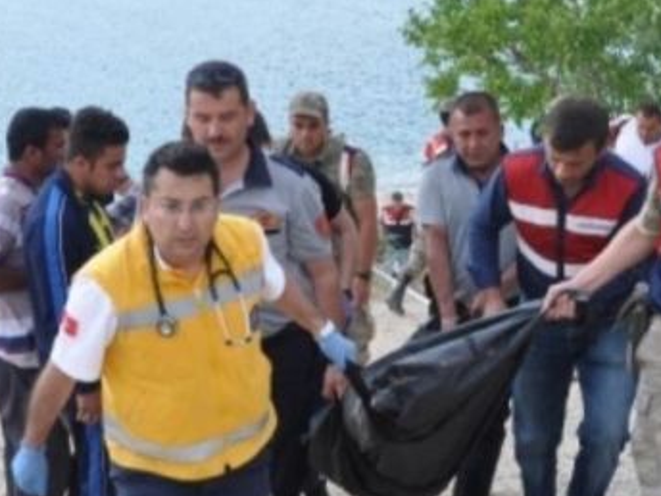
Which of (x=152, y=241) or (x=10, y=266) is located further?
(x=10, y=266)

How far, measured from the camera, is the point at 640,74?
58.1ft

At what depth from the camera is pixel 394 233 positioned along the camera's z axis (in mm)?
16240

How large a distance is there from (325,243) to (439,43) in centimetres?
1403

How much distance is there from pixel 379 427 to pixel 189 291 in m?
1.31

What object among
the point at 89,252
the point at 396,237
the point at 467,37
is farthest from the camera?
the point at 467,37

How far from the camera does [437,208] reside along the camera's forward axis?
6.38 metres

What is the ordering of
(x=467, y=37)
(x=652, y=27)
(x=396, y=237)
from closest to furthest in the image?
(x=652, y=27), (x=396, y=237), (x=467, y=37)

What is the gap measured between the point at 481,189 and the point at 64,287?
158 centimetres

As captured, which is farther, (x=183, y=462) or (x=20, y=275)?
(x=20, y=275)

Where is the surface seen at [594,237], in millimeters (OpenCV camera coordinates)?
(884, -35, 5824)

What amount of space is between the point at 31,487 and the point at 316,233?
137 cm

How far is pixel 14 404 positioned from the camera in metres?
6.39

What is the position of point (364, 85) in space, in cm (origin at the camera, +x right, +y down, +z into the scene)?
(66, -320, 3428)

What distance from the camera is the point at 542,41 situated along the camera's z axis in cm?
1892

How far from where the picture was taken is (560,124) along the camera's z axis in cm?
569

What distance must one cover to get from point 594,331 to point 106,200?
5.63 feet

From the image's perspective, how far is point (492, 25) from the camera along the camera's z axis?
19055 mm

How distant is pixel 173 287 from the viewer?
181 inches

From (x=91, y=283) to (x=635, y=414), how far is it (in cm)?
185

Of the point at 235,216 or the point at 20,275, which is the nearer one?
the point at 235,216

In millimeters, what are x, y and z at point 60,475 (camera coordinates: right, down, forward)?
(-1021, 861, 6568)

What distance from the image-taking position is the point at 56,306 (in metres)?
5.81
